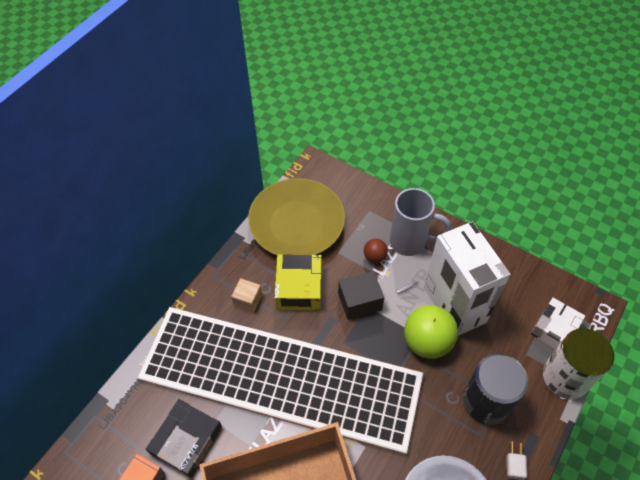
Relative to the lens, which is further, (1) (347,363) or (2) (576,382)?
(1) (347,363)

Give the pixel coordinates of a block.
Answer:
[246,295]

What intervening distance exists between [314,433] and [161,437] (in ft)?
0.76

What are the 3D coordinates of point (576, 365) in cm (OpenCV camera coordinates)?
(36.7, 18.0, 92.1)

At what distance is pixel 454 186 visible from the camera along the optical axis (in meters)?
2.15

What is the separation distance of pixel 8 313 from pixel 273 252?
429 millimetres

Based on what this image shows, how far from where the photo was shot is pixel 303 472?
3.110ft

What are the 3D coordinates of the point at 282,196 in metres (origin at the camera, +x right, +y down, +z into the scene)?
(-0.071, -0.082, 1.211)

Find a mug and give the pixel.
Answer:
(413, 230)

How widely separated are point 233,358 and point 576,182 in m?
1.55

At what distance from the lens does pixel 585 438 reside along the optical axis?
1.70m

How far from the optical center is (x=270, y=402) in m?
0.99

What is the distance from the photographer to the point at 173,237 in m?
1.29

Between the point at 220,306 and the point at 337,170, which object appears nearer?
the point at 220,306

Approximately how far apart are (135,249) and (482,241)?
2.066ft

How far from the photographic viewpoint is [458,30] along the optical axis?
257.2cm

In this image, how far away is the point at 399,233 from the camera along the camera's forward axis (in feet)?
3.62

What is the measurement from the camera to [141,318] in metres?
1.34

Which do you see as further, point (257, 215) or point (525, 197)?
point (525, 197)
